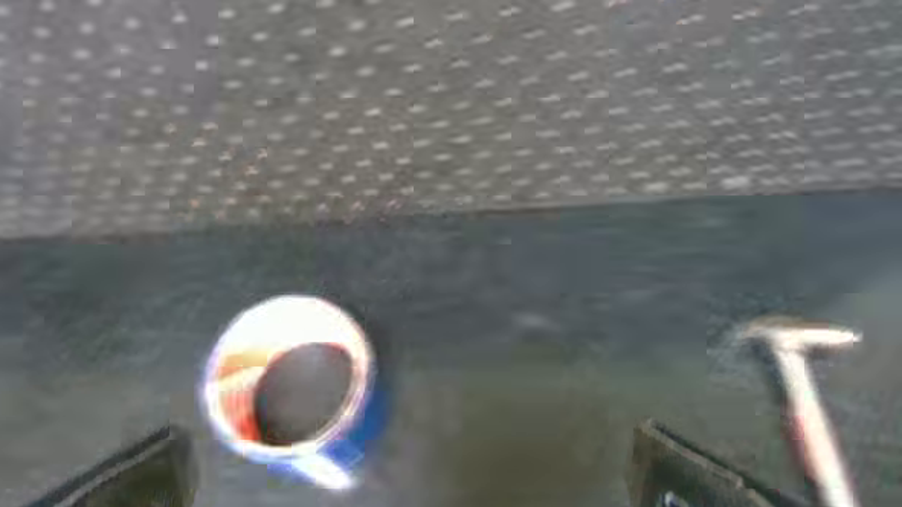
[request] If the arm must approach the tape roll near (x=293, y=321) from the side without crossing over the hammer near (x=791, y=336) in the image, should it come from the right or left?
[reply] left
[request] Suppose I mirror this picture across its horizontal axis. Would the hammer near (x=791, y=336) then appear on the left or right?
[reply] right
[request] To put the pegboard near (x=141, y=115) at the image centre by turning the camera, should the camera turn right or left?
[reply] left
